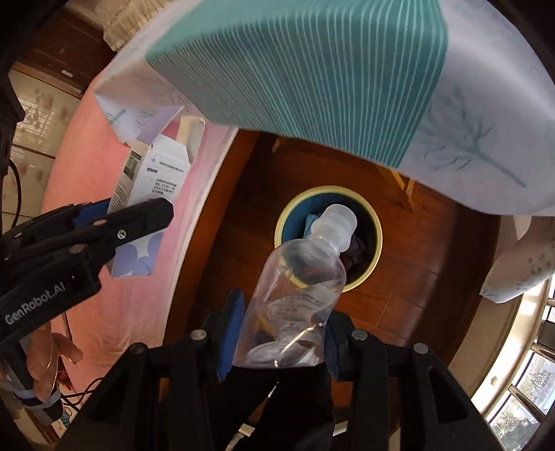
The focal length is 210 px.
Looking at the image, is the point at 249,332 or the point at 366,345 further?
the point at 249,332

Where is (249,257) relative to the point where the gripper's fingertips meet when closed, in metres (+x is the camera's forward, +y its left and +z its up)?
(0.618, 0.102, -0.027)

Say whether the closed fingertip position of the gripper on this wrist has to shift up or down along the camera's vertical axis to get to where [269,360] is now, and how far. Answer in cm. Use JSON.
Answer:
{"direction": "down", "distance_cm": 2.1}

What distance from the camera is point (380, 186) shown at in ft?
2.058

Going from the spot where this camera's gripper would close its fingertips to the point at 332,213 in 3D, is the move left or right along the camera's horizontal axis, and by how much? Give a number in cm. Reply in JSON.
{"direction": "right", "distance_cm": 3.3}

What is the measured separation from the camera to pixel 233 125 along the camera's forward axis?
0.708 ft

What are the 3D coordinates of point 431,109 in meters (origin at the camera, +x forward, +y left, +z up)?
(0.072, -0.079, 0.067)

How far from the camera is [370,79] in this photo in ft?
0.256

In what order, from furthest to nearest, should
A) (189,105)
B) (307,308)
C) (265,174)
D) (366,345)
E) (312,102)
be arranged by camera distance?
(265,174) > (189,105) > (312,102) > (307,308) > (366,345)

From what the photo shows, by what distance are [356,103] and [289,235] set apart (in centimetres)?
43.3

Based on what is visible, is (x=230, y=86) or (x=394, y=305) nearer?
(x=230, y=86)

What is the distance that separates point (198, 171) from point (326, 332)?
1.502 ft

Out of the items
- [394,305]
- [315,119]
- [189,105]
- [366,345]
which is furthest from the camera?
[394,305]

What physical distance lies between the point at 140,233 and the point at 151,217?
11 millimetres

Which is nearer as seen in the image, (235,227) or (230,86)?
(230,86)

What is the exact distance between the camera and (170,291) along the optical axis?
54.7cm

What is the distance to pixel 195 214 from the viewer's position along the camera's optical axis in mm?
513

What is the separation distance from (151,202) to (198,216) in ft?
1.537

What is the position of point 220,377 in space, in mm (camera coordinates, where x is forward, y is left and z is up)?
(61, 20, -49)

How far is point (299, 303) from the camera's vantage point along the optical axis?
91 millimetres

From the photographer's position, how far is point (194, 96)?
0.533 ft

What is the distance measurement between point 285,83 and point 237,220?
0.678 m

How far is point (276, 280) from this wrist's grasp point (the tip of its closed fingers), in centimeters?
3.6

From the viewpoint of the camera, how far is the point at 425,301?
0.560 meters

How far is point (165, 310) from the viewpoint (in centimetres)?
54.9

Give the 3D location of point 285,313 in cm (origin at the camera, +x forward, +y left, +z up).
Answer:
(9.1, -0.3, -3.3)

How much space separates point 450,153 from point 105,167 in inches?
21.44
